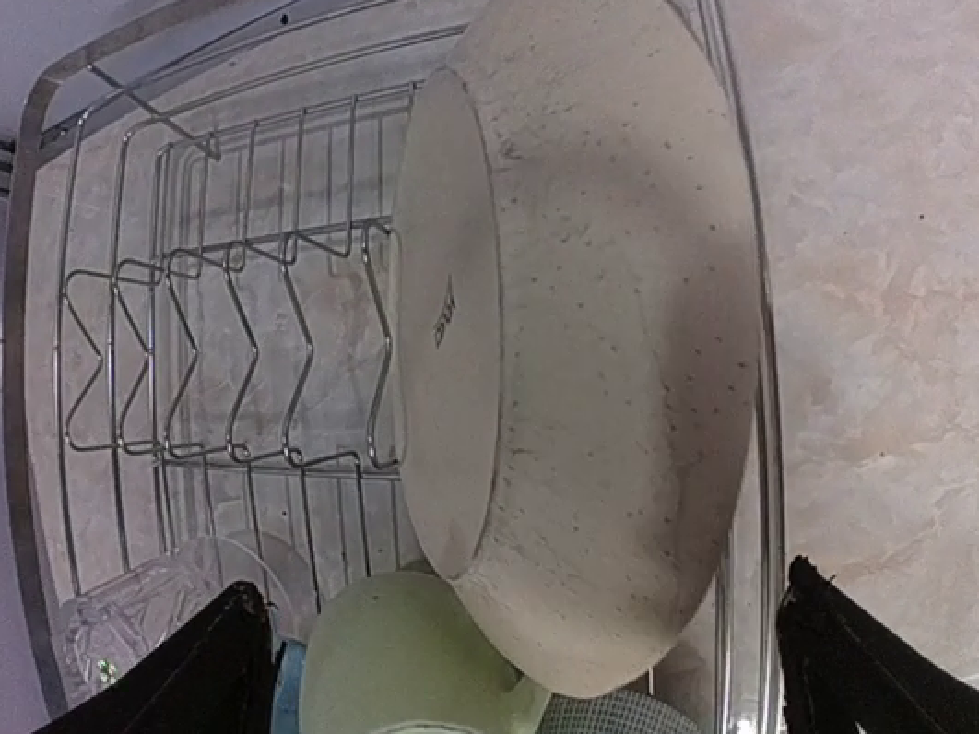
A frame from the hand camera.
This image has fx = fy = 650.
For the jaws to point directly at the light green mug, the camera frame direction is down.
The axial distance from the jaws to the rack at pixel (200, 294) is 23.9cm.
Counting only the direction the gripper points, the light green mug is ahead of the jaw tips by 4.5cm.
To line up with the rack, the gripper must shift left.
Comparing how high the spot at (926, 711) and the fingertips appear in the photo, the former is lower.
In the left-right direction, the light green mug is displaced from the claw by 3.6cm left.
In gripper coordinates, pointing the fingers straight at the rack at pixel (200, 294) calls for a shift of 17.5cm left and 6.0cm down.
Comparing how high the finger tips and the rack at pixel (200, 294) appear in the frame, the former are lower.
